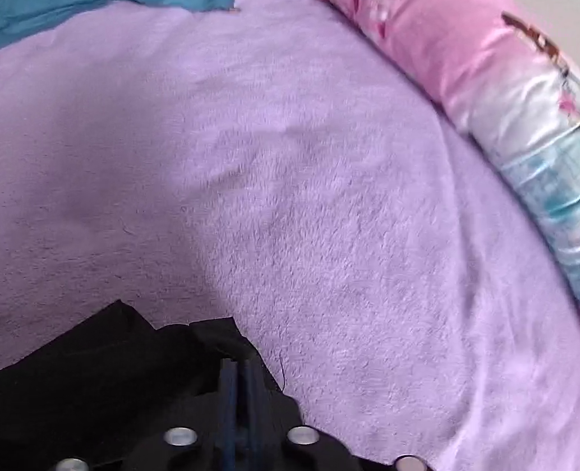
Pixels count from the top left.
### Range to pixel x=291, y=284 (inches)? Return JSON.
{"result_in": 8.9}

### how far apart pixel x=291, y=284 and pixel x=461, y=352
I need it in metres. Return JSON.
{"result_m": 0.145}

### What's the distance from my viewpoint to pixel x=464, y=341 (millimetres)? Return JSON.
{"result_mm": 240}

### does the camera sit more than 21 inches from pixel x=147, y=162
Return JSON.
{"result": false}

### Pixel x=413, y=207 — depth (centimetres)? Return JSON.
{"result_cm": 28.9}

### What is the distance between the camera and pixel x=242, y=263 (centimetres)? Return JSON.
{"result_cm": 22.5}

